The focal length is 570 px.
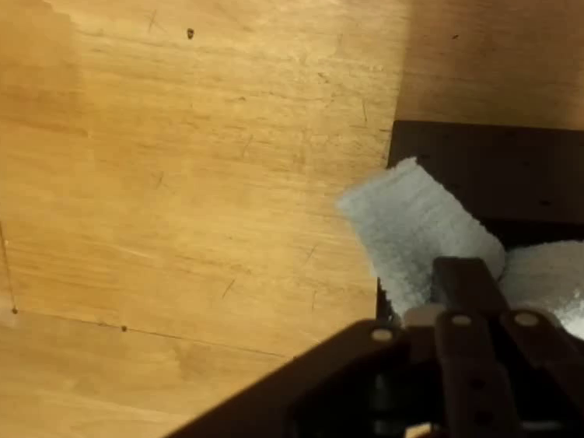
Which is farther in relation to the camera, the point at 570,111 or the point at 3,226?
the point at 3,226

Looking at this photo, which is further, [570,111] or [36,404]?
[36,404]

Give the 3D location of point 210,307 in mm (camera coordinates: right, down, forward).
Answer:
(-59, 66, 433)

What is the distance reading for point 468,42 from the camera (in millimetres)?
316

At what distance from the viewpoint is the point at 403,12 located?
31.7cm

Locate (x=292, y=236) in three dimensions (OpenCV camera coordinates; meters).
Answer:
(0.001, 0.012, 0.393)

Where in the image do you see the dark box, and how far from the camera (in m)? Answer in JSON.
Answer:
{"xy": [519, 168], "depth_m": 0.263}

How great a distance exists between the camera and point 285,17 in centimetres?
33.2

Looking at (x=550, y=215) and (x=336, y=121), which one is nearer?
(x=550, y=215)

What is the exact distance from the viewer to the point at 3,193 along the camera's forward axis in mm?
425

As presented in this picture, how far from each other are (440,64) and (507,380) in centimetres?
26.3

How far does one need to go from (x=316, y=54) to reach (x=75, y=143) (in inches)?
6.85

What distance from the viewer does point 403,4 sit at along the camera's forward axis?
31.5 centimetres

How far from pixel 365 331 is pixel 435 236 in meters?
0.059

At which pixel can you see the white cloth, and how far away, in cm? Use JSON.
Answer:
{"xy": [413, 233], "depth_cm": 16.9}

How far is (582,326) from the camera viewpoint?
153 mm

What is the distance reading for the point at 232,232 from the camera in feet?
1.317

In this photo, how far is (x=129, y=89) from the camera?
1.220ft

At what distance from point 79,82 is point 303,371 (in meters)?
0.321
